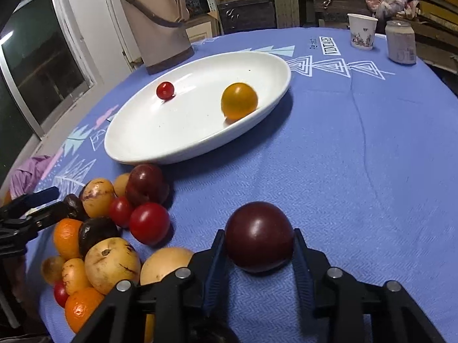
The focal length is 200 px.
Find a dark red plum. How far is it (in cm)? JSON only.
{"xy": [259, 235], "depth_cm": 10.0}
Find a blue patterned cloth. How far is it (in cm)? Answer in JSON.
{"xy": [375, 167], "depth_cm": 14.9}
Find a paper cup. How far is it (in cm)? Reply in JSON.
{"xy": [361, 33], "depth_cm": 30.5}
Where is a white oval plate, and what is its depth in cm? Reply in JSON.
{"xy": [182, 147], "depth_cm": 14.8}
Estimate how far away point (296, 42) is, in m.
0.400
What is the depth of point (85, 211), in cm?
14.2
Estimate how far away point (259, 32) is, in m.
0.517
